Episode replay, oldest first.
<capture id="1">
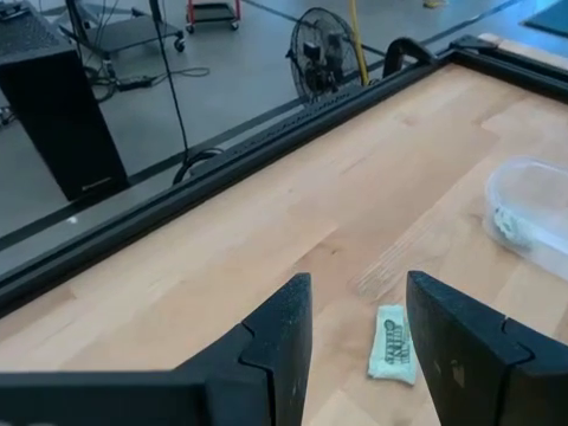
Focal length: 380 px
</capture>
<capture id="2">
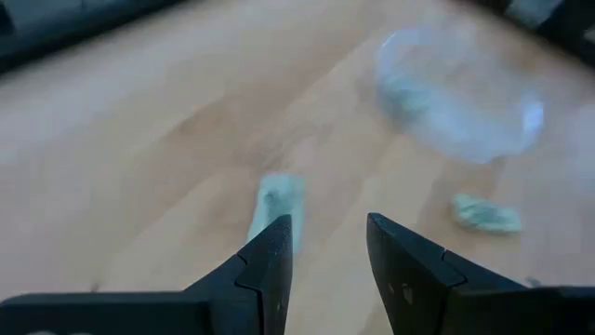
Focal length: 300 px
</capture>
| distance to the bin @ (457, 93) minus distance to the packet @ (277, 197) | 0.12 m |
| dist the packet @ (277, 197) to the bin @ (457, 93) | 0.25 m |
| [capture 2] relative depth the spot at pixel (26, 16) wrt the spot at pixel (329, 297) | 0.04 m |
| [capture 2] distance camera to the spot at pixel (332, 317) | 0.18 m |
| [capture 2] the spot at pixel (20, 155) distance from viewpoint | 0.19 m |
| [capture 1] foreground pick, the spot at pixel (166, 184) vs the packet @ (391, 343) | the packet @ (391, 343) |
